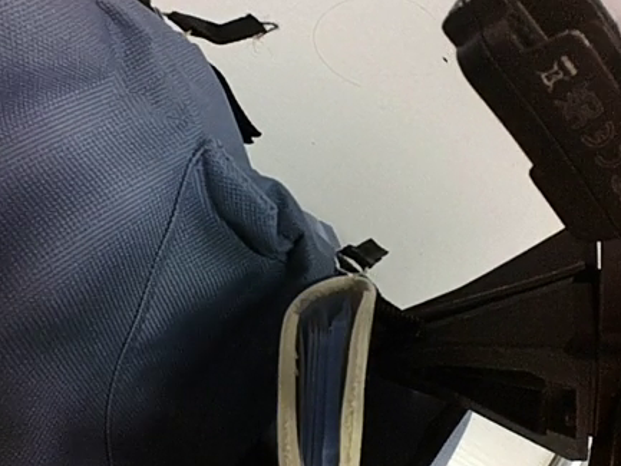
Query: What's the 3D distance the spot at x=98, y=198 to the spot at x=377, y=29?
Result: around 373 mm
Query: How far apart, point to point, are the spot at x=10, y=425 and the spot at x=458, y=178?
Result: around 362 mm
Query: The spot at x=245, y=45 vs the spot at x=89, y=126: is the first one nearer the camera?
Result: no
Query: distance from the spot at x=550, y=363 to the spot at x=245, y=45?
Result: around 348 mm
Query: which one is more distant the spot at x=458, y=178 or the spot at x=10, y=425
Result: the spot at x=458, y=178
Query: Say the depth of the spot at x=98, y=198.
Result: around 98 mm
Query: Need depth of the spot at x=377, y=29 from the camera.
Result: around 409 mm
Query: Where along the depth axis is the spot at x=550, y=363, counting from the camera?
Result: around 117 mm
